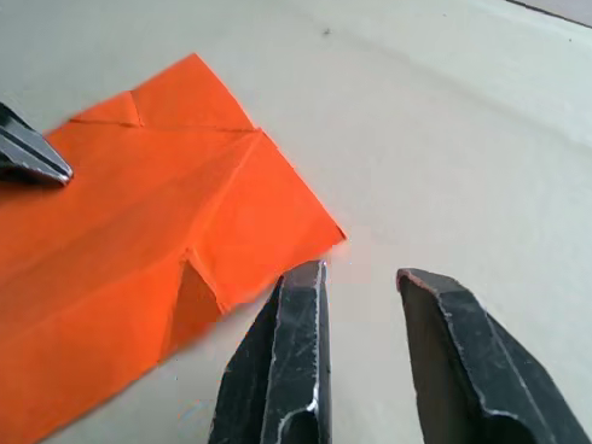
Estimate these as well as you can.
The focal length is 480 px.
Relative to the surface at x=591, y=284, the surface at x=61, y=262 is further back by 4.6cm.
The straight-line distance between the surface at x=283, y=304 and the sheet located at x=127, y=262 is 10.2cm.
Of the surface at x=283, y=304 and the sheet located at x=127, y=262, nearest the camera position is the surface at x=283, y=304.
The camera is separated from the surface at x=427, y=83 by 18.7cm.
